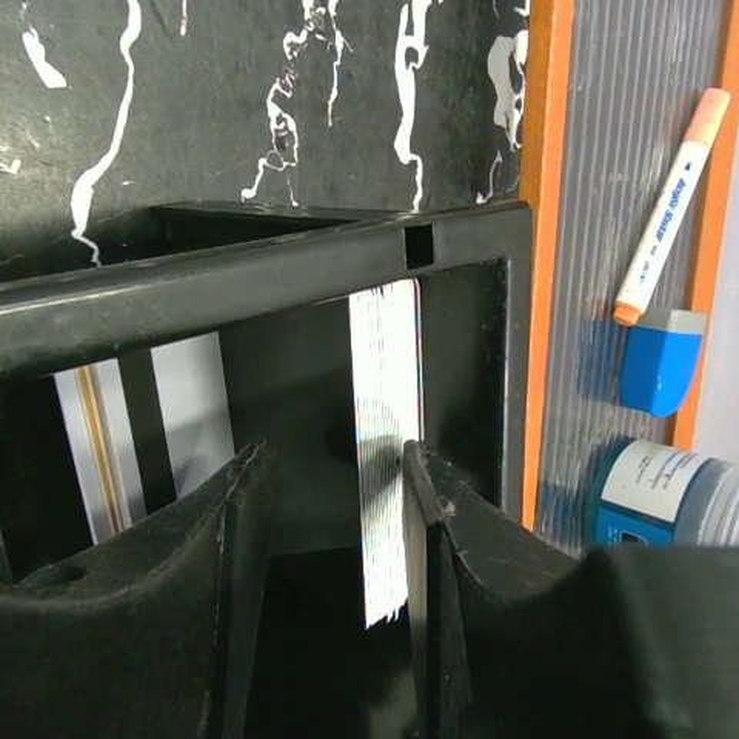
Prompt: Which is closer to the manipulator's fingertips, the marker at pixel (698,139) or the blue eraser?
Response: blue eraser

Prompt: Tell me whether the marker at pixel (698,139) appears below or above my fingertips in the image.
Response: above

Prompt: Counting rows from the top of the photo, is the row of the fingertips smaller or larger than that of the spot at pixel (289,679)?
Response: smaller

